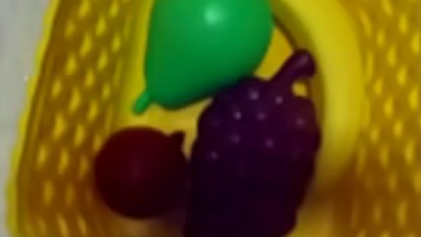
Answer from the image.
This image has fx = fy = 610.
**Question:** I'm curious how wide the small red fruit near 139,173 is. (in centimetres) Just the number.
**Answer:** 4.6

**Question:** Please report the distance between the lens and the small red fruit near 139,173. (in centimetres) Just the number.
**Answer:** 28.6

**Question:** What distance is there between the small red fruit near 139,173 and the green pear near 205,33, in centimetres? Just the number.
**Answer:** 7.4

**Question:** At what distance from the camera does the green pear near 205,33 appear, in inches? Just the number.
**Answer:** 11.4

